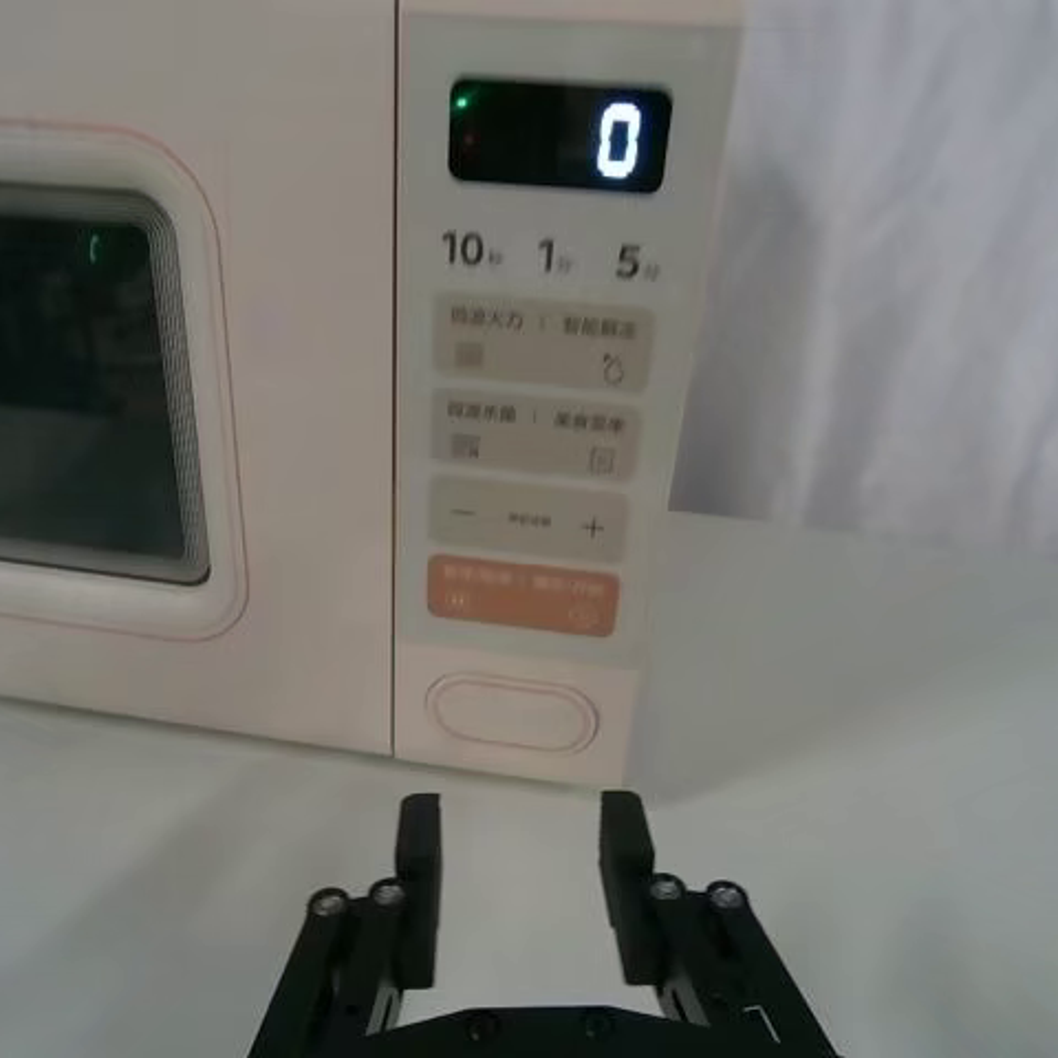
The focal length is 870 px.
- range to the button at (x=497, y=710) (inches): 11
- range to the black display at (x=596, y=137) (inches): 8
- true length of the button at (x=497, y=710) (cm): 6
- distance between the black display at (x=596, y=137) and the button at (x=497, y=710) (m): 0.18
